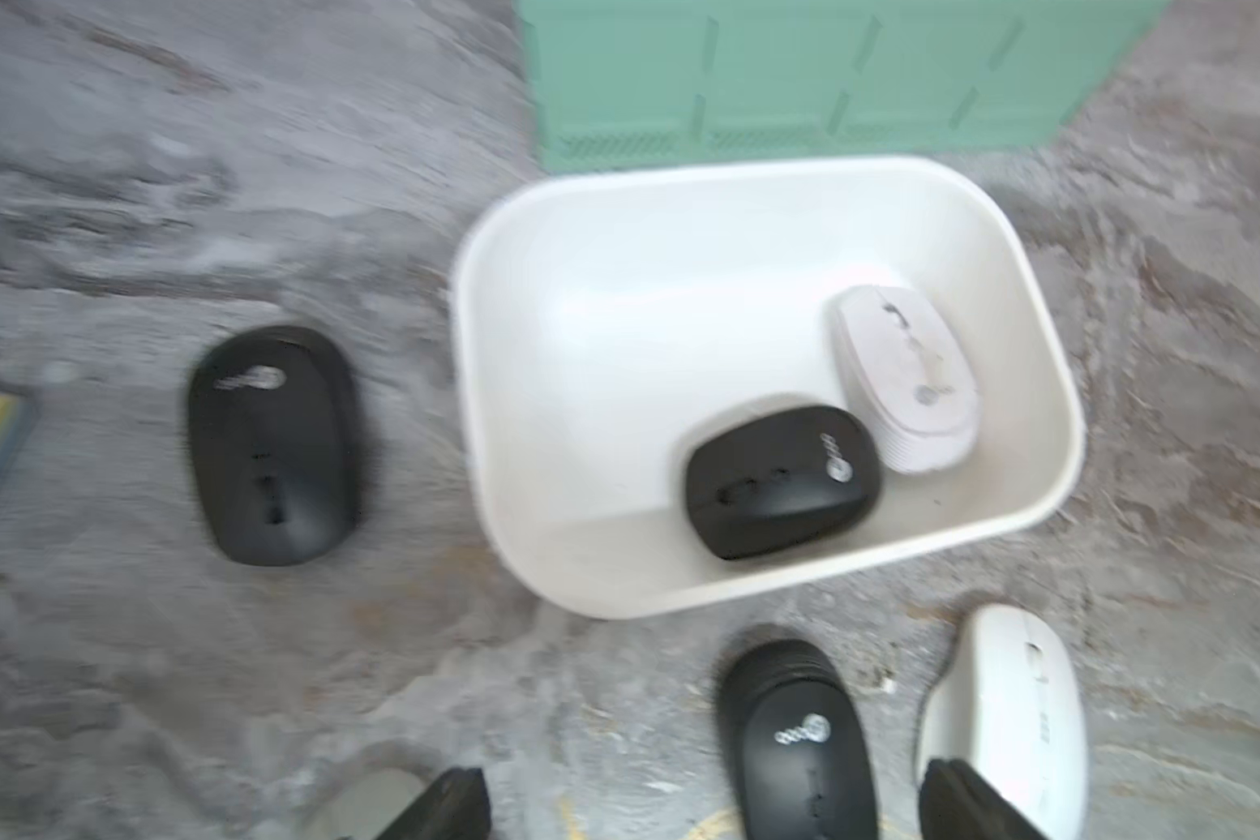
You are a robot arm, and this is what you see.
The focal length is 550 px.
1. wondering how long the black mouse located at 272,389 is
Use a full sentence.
In real life, the black mouse located at 272,389 is about 0.091 m long.
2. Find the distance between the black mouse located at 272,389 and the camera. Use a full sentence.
The camera depth at the black mouse located at 272,389 is 0.215 m.
